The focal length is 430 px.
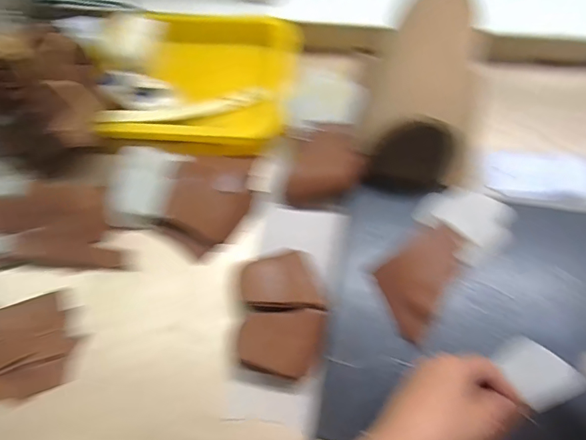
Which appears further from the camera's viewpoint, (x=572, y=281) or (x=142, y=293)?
(x=142, y=293)

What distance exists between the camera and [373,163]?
1.482ft

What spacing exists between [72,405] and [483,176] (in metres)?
0.50

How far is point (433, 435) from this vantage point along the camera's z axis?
0.31 meters

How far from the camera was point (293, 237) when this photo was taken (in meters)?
0.48

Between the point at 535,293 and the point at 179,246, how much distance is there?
0.37 metres

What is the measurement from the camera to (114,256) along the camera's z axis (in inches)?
18.91

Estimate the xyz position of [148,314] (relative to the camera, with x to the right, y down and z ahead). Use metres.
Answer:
(-0.155, 0.101, 0.462)

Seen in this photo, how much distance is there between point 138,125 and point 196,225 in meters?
0.15

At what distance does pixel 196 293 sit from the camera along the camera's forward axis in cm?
46.9

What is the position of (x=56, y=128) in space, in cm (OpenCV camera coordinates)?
(-25.6, -9.9, 46.7)

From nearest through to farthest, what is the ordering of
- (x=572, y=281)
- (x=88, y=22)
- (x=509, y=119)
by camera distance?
1. (x=572, y=281)
2. (x=509, y=119)
3. (x=88, y=22)

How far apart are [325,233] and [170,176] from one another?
0.19 m

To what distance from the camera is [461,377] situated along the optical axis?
33.6 centimetres

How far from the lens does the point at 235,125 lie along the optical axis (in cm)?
50.8

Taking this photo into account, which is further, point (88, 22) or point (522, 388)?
point (88, 22)

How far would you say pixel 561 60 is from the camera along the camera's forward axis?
53.9cm

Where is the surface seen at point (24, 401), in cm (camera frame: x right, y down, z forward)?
(-26.7, 18.0, 42.8)

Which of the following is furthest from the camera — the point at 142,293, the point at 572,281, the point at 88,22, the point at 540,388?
the point at 88,22

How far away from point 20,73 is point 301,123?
1.006ft

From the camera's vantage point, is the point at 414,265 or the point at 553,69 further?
the point at 553,69

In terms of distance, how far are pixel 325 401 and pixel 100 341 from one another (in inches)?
9.47

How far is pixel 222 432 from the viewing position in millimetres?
403
